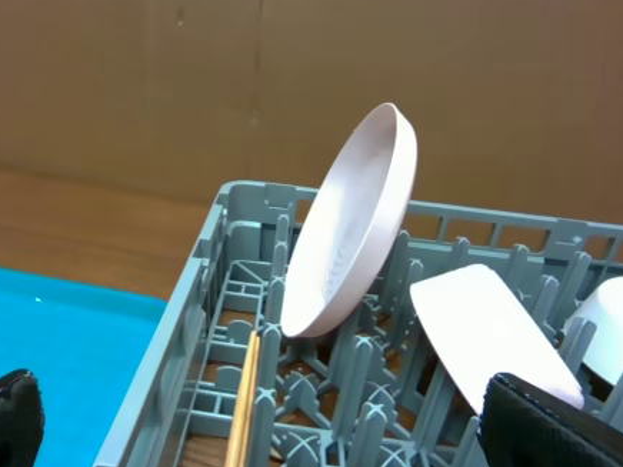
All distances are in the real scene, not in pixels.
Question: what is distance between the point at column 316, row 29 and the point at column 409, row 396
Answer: 41.3 cm

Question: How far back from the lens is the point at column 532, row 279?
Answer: 49.0 cm

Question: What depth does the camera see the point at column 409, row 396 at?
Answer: 35.0 cm

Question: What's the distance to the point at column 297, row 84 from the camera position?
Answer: 57.1 cm

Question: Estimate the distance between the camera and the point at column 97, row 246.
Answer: 50.3 cm

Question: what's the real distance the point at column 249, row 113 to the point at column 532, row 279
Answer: 37.5 cm

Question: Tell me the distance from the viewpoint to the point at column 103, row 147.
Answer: 63.1 cm

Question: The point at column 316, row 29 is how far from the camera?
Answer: 54.3 cm

